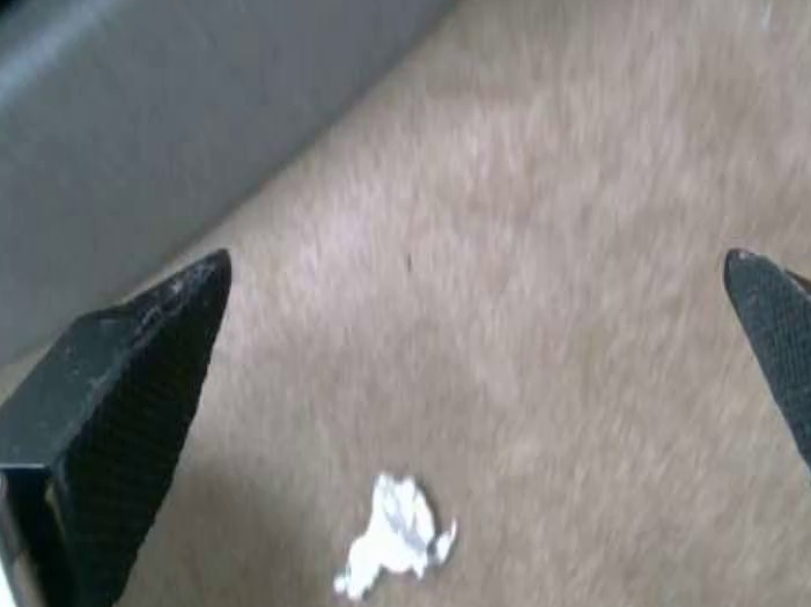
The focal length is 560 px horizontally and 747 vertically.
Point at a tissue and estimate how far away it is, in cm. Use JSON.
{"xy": [397, 533], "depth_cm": 37.2}
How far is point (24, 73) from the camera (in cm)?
31.9
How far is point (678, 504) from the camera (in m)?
0.324
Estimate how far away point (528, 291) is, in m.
0.393
